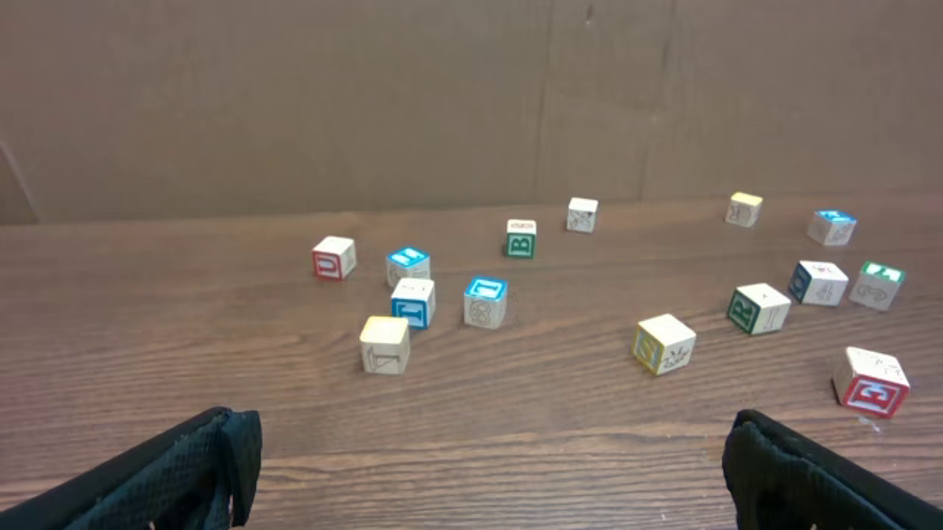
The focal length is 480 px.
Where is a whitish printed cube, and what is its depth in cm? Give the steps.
Pixel: (873, 387)
Edge pixels: (863, 412), (879, 353)
Span in the image = √((879 − 863)² + (412 − 353)²) = 61 px
True span ≈ 4.2 cm
Distance = focal length × true span / span in the image = 480 × 4.2 / 61 = 33.0 cm
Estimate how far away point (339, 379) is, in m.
0.35
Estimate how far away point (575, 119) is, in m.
0.60
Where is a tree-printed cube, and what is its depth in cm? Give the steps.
Pixel: (758, 309)
Edge pixels: (748, 333), (767, 286)
Span in the image = √((767 − 748)² + (333 − 286)²) = 51 px
True span ≈ 4.3 cm
Distance = focal length × true span / span in the image = 480 × 4.3 / 51 = 40.5 cm
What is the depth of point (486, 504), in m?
0.26
